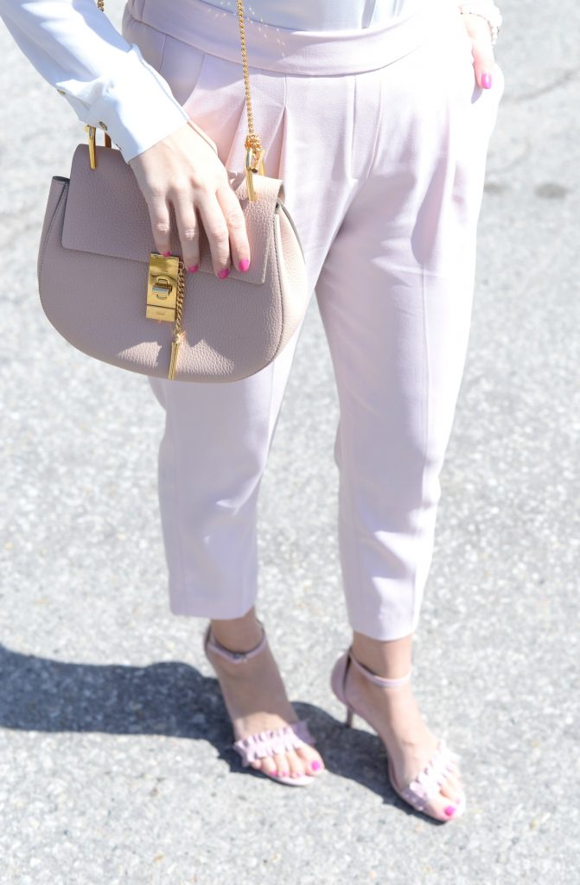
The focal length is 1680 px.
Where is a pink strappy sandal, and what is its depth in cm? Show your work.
Location: (433, 767)
Edges: (339, 658), (455, 818)
Size in pixels = √((455 - 339)² + (818 - 658)²) = 198 px
Real size ≈ 21.2 cm
Distance from the camera = focal length · real size / size in pixels = 1680 · 21.2 / 198 = 179.9 cm
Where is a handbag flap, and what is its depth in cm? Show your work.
Location: (130, 223)
Edges: (66, 201), (272, 232)
Size in pixels = √((272 - 66)² + (232 - 201)²) = 208 px
Real size ≈ 17.9 cm
Distance from the camera = focal length · real size / size in pixels = 1680 · 17.9 / 208 = 144.6 cm
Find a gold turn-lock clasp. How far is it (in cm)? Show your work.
Location: (162, 288)
Edges: (161, 319), (162, 255)
Size in pixels = √((162 - 161)² + (319 - 255)²) = 64 px
Real size ≈ 5.5 cm
Distance from the camera = focal length · real size / size in pixels = 1680 · 5.5 / 64 = 144.4 cm
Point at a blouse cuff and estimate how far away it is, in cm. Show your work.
Location: (128, 105)
Edges: (57, 84), (186, 121)
Size in pixels = √((186 - 57)² + (121 - 84)²) = 134 px
Real size ≈ 11.1 cm
Distance from the camera = focal length · real size / size in pixels = 1680 · 11.1 / 134 = 139.2 cm
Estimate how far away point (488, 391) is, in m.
2.453
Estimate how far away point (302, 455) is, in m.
2.328
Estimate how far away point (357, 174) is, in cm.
147.6
